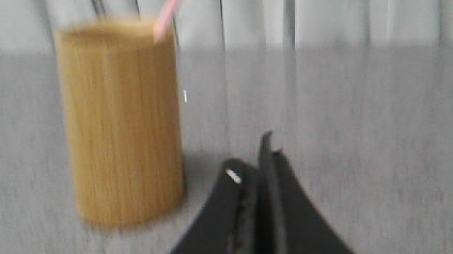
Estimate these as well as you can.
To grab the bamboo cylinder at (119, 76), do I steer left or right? left
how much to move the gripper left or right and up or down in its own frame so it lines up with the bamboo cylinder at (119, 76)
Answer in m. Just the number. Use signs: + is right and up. [-0.087, -0.064]
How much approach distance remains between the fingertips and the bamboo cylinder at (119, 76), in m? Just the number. 0.217
